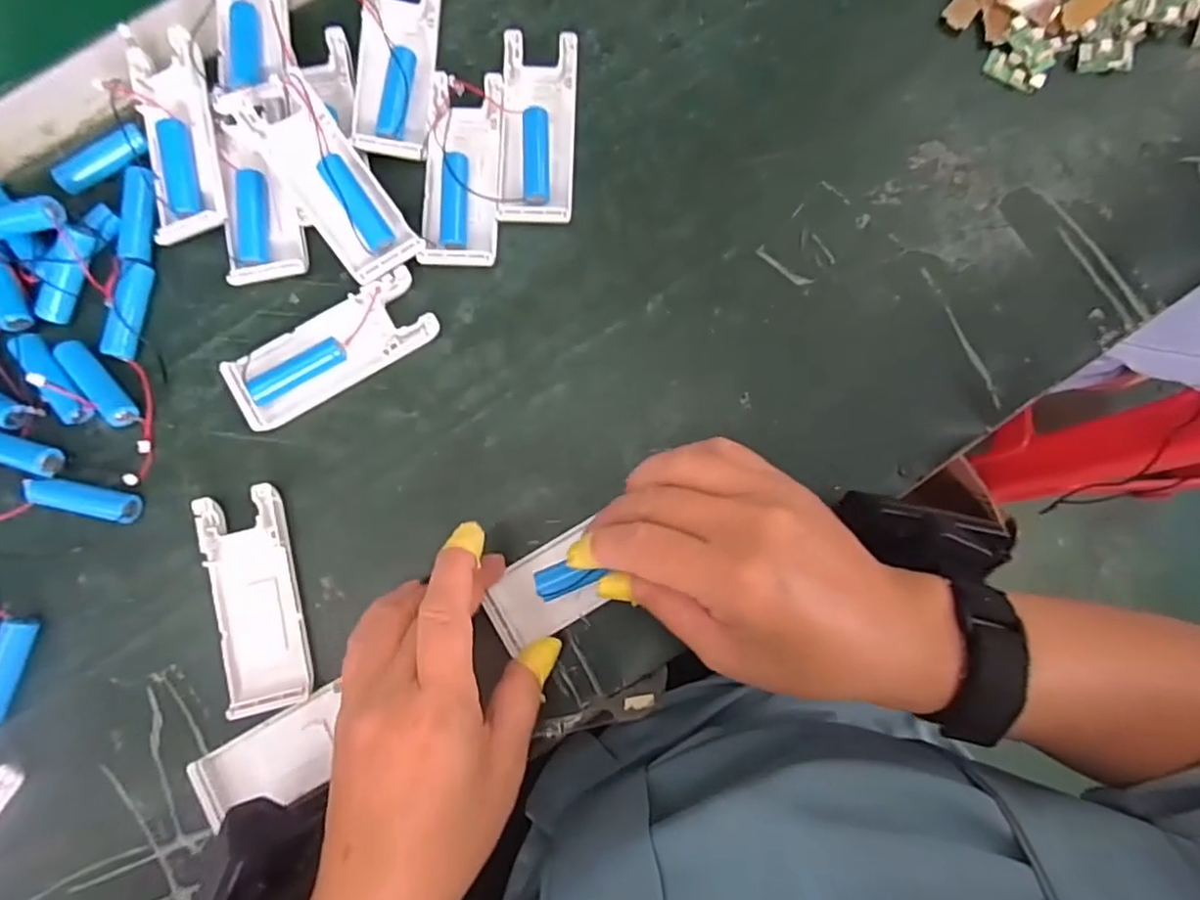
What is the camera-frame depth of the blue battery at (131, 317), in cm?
32.9
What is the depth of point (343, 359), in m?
0.318
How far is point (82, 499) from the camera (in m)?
0.307
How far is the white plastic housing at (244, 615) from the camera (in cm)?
31.2
